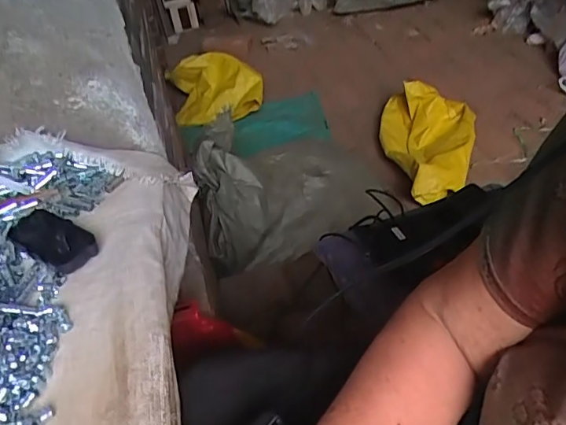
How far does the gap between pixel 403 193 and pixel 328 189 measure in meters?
0.240

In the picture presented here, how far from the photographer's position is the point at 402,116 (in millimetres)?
1714

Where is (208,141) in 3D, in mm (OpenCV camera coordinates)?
(-187, -179, 1236)

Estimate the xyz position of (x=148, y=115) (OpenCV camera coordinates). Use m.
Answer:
(-0.181, -0.130, 0.657)

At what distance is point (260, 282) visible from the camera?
1231 millimetres

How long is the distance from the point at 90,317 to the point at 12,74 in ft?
1.034

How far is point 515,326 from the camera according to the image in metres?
0.323

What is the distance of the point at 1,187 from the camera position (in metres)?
0.598

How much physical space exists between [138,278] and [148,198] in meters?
0.134

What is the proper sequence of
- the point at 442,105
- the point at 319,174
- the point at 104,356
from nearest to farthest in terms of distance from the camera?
the point at 104,356 < the point at 319,174 < the point at 442,105

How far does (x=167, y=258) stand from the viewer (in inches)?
22.53

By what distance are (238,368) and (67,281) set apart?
21.7 cm

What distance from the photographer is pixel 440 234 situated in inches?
29.14

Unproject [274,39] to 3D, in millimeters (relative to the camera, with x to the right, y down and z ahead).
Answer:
(-37, -770, 2190)

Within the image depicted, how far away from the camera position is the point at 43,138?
2.026 feet

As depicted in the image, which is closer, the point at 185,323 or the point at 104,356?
the point at 104,356

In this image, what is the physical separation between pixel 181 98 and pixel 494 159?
4.188ft

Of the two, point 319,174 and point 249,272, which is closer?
point 249,272

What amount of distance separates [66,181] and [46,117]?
89 millimetres

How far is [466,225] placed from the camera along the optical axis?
2.428 feet

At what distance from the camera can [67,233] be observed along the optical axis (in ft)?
1.773

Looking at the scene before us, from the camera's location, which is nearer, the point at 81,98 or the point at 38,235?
the point at 38,235

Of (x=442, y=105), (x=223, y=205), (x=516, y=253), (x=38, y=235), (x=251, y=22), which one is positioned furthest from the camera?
(x=251, y=22)
